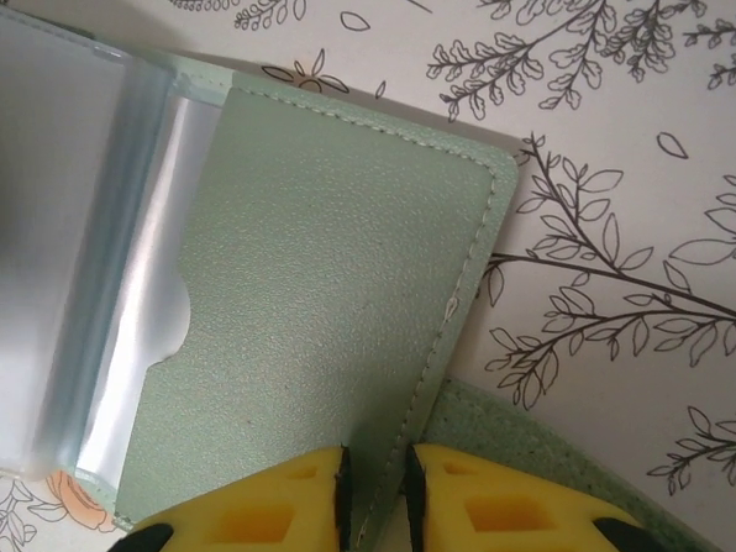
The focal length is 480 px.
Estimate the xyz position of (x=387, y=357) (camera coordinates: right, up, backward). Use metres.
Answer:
(0.004, -0.015, -0.090)

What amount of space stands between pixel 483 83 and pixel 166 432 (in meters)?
0.096

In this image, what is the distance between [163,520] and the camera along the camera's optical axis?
6.6 centimetres

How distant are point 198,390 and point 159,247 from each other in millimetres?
32

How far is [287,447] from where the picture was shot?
0.097 m

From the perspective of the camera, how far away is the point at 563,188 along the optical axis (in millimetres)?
83

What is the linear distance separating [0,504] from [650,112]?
0.182 m

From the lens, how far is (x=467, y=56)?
8.7 cm

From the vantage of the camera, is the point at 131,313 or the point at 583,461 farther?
the point at 131,313

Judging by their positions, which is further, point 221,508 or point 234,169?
point 234,169

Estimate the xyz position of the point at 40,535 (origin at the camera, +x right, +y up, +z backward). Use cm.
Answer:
(-8.8, -7.0, -12.8)

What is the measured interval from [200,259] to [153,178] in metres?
0.021

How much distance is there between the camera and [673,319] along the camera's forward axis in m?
0.078

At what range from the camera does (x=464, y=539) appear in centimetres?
6.0

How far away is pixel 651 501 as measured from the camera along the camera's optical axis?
0.081 meters

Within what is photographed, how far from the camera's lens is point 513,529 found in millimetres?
73

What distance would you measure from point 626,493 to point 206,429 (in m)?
0.081

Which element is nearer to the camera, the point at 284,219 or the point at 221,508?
the point at 221,508

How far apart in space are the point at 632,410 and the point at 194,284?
87mm

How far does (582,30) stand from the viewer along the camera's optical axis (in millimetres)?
81

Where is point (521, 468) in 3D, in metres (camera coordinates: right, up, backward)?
(0.028, -0.035, -0.086)
